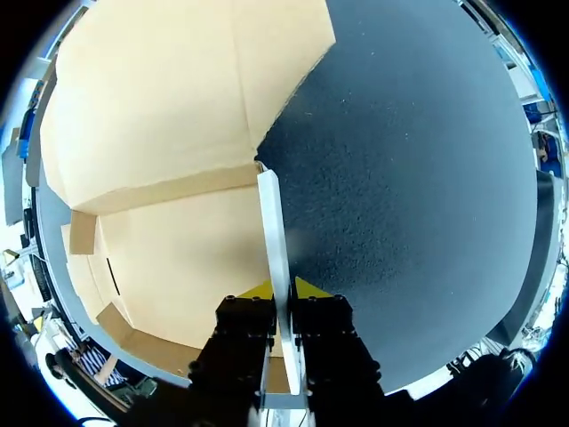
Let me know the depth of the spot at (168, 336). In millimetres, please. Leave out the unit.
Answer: 123
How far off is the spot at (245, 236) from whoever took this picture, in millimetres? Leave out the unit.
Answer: 107
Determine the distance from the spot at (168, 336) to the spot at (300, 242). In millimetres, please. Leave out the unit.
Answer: 158
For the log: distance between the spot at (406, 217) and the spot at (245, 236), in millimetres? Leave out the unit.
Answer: 102
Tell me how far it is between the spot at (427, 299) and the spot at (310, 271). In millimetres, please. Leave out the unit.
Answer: 107
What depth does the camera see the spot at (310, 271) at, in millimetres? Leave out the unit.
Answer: 112
